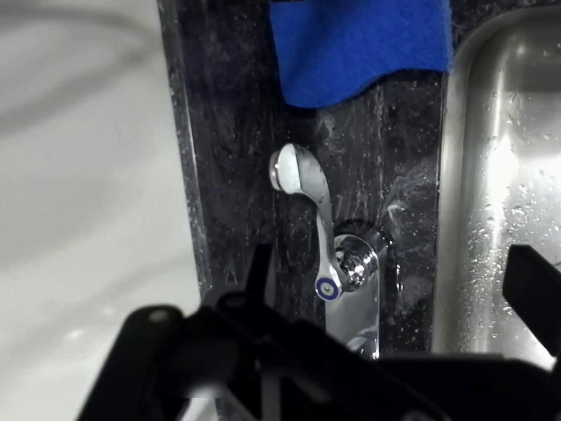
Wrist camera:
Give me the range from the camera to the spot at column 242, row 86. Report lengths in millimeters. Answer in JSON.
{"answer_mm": 285}

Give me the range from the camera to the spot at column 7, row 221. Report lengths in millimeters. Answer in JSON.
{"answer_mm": 187}

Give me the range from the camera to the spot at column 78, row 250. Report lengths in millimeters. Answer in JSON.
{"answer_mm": 217}

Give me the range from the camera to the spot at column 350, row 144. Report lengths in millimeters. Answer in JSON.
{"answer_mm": 313}

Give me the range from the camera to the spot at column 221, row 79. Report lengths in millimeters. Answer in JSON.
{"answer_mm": 266}

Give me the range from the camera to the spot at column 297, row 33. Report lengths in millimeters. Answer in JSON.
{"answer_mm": 281}

